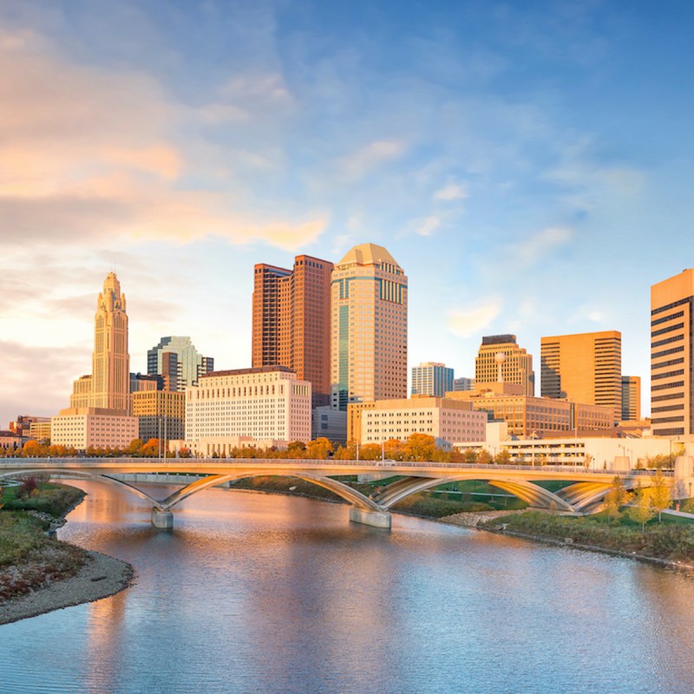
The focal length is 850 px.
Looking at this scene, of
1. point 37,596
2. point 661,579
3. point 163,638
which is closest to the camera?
point 163,638

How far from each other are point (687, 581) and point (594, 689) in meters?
29.4

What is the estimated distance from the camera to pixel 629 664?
146 ft

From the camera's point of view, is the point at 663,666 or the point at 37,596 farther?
the point at 37,596

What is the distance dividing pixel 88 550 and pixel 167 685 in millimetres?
41236

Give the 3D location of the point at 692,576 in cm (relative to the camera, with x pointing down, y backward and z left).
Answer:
(1852, -6838, -2791)

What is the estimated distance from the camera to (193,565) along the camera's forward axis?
7244 centimetres

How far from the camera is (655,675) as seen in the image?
140 feet

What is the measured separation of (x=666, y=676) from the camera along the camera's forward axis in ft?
139

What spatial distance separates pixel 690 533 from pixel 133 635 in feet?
179

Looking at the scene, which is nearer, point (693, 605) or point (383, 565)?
point (693, 605)

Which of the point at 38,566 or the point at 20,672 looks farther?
the point at 38,566

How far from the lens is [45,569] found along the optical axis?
62125 mm

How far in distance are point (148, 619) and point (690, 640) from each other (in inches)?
1255

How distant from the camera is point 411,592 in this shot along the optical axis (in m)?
62.2

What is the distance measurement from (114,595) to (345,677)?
23517 millimetres

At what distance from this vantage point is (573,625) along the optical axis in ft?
171

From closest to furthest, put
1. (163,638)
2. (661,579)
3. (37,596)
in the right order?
(163,638) → (37,596) → (661,579)

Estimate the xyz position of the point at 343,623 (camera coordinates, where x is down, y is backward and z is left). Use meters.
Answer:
(17.08, -52.34, 0.19)

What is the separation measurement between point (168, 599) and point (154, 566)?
14458 mm

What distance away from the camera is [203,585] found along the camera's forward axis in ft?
207

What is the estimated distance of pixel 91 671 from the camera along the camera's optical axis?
41.0m

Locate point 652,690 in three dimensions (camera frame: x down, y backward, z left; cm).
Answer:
(1639, -4047, -1461)
